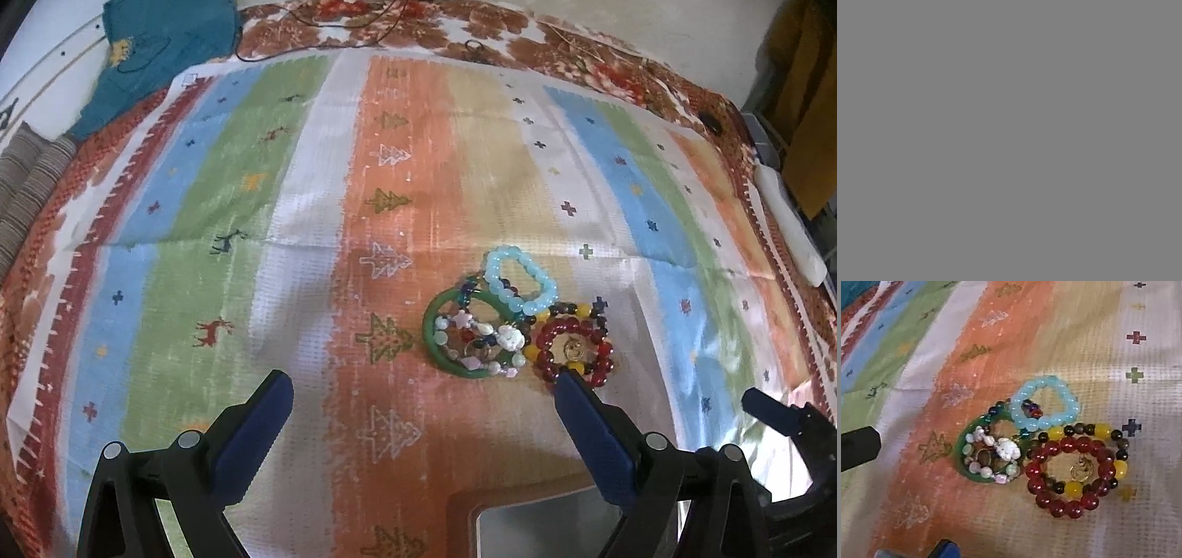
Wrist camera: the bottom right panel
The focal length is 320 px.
Q: Work out how far the spot at pixel (1129, 371) is from the camera's viewpoint. In centimeters, please. Digits only.
A: 27.6
Q: what is distance of the spot at pixel (1026, 412) to the camera
In centimeters, please. Digits only.
A: 28.9
Q: How much distance separates the camera from the spot at pixel (1035, 347)? In centimeters, please. Digits only.
A: 34.7
Q: What's the z-distance of the spot at pixel (1059, 542) from the camera? In centimeters, please. Digits only.
A: 21.4
Q: What distance separates the spot at pixel (1026, 412) from the spot at pixel (1059, 542)? In centimeters, please. Digits only.
A: 12.3
Q: For the spot at pixel (926, 490) and the spot at pixel (858, 451), how much farther from the camera is the first? In centimeters, please. Digits only.
A: 13.2
Q: How far is the spot at pixel (1163, 332) from me, looking through this camera? In centimeters, please. Digits only.
A: 29.2
